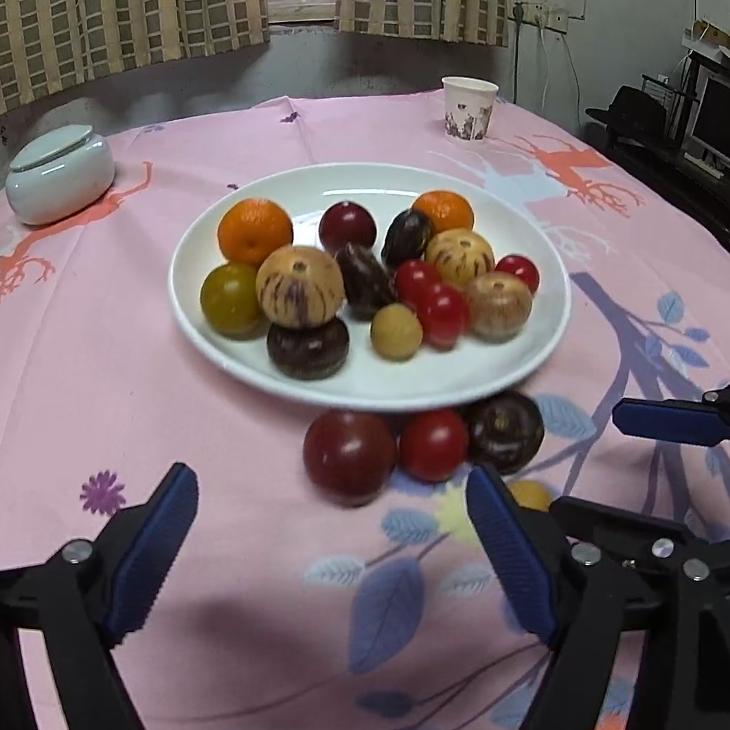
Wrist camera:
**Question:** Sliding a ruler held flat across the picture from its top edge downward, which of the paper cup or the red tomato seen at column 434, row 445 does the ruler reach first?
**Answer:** The paper cup.

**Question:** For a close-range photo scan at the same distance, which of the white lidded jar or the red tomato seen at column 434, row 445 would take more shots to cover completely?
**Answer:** The white lidded jar.

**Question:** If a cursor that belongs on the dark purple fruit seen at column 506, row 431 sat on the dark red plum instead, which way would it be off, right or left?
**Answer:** Left.

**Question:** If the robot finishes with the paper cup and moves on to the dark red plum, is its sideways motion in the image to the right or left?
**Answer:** Left.

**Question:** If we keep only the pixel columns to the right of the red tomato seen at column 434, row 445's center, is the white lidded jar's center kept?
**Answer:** No.

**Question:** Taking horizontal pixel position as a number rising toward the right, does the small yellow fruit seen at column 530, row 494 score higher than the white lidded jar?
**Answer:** Yes.

